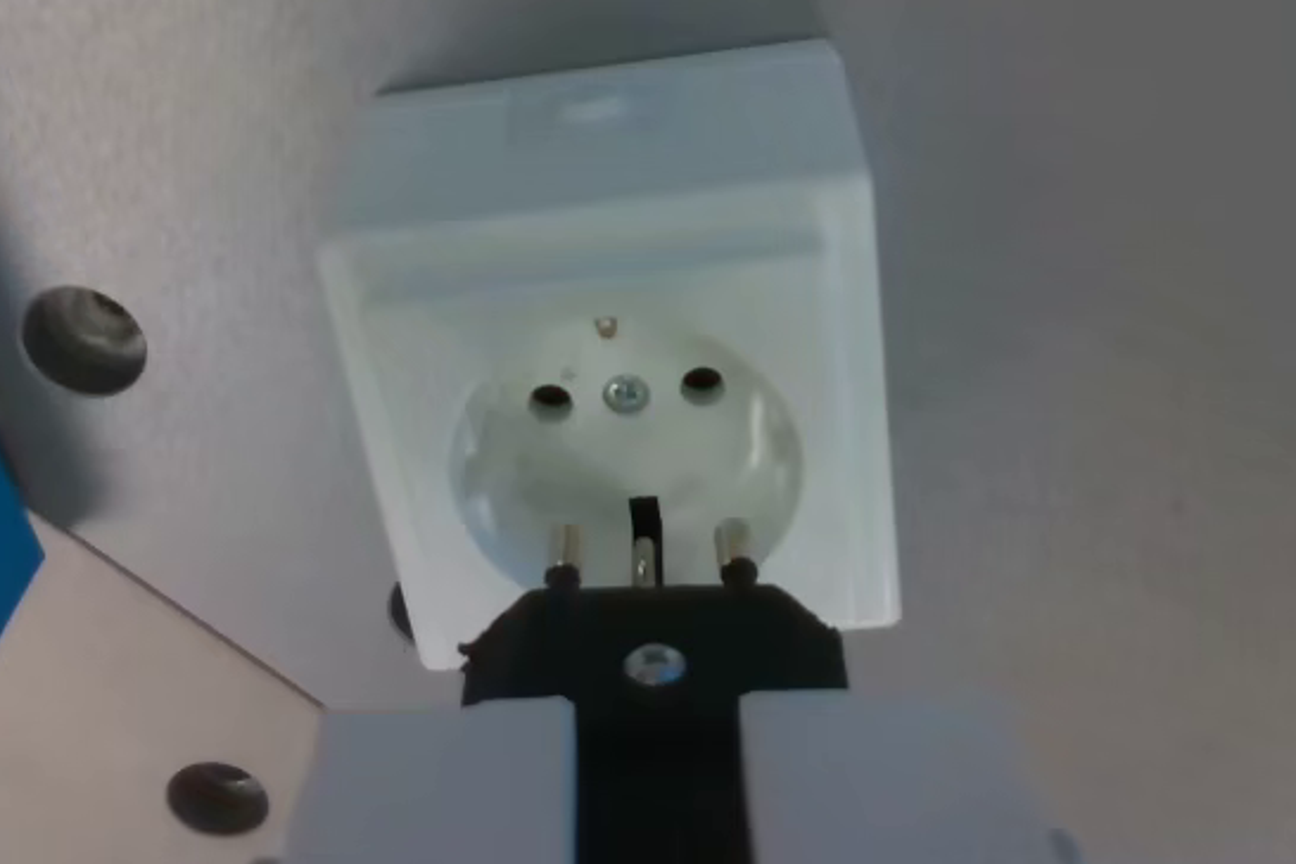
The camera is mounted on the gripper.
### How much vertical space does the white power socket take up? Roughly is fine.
5 cm

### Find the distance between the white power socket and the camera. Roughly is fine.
15 cm

